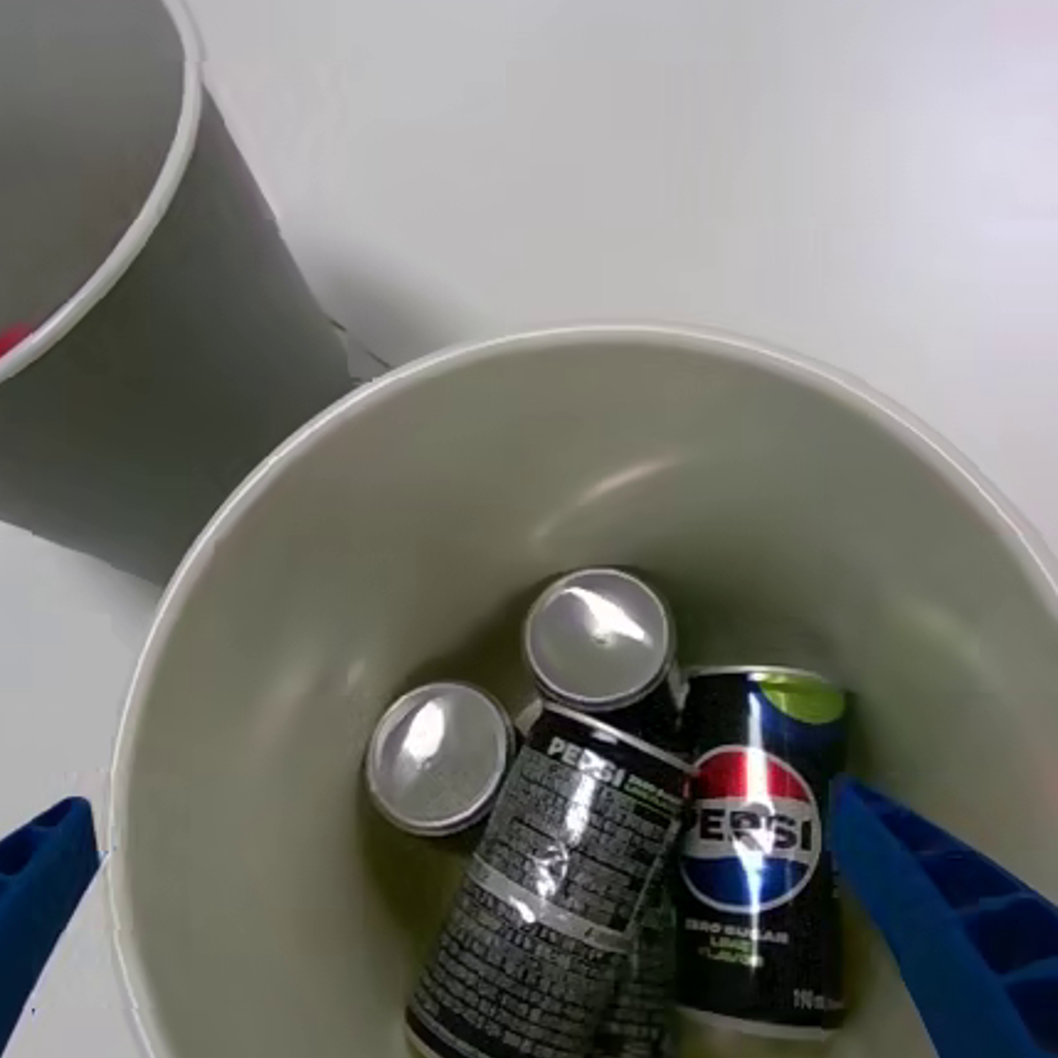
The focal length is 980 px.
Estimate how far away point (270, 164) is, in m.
0.600
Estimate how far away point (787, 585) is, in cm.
29.2
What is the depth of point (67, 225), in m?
0.450
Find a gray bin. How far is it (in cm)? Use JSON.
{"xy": [99, 361], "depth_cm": 30.5}
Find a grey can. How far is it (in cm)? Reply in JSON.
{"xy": [440, 755], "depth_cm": 31.6}
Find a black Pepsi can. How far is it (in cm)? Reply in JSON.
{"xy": [551, 908], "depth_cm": 26.3}
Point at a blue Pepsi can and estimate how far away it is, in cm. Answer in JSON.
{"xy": [760, 884], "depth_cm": 27.5}
